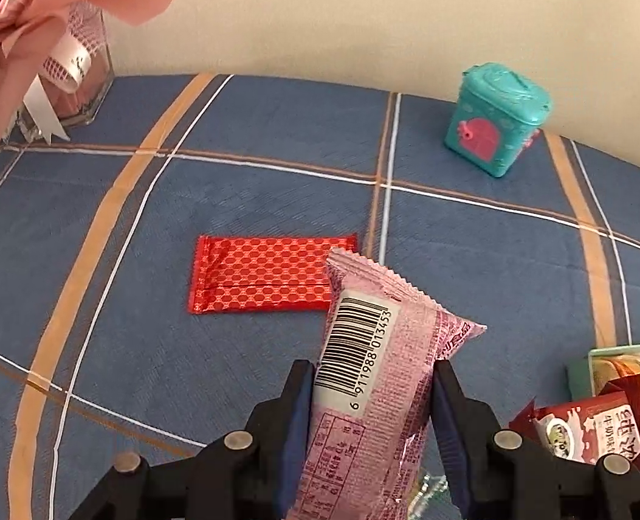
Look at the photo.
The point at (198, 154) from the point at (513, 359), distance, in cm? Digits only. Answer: 31.3
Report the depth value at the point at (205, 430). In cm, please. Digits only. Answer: 20.3
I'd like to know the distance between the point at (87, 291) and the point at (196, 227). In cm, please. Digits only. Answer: 10.1
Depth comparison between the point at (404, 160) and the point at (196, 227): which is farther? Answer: point at (404, 160)
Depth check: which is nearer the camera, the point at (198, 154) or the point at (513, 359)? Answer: point at (513, 359)
